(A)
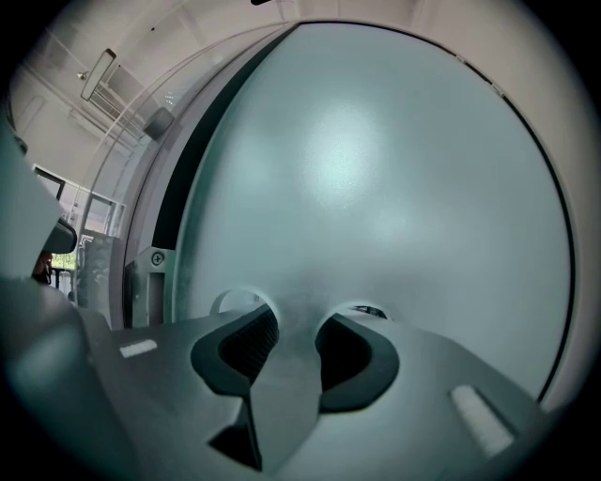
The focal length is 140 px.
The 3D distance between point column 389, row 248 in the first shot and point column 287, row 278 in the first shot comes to 86 mm.
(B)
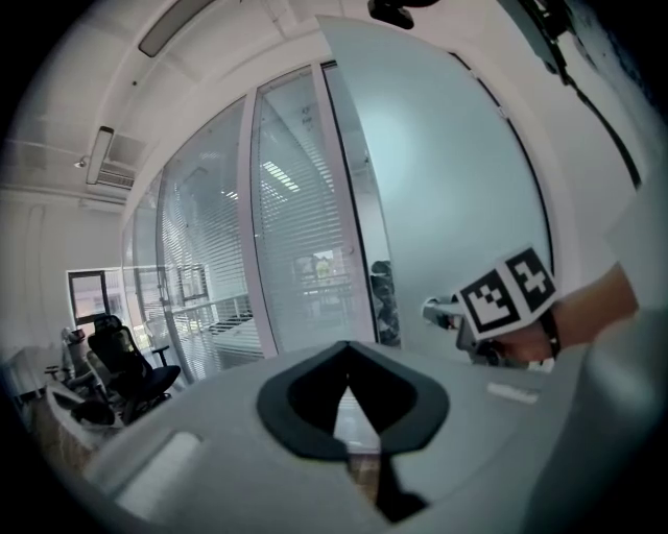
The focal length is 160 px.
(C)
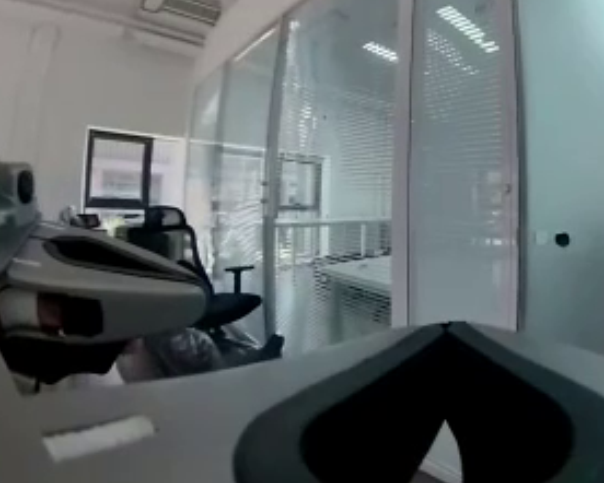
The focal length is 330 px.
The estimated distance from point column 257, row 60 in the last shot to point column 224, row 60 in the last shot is 816 mm.
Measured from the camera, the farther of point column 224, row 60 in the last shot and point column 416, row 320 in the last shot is point column 224, row 60 in the last shot.
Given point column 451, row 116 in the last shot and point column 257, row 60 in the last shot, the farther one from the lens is point column 257, row 60 in the last shot.
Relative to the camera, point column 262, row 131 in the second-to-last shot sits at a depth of 579 mm.
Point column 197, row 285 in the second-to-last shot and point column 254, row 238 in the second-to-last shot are 504 mm apart.
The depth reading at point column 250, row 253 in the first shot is 111 mm.
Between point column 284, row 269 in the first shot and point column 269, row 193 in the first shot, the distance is 61 mm.
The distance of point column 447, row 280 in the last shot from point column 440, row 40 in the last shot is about 809 mm.
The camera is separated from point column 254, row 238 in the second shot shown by 588 mm.
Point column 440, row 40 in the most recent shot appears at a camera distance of 895 mm.
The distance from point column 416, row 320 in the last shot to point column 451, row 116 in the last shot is 702 mm.
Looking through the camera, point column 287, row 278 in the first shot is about 107 mm away.
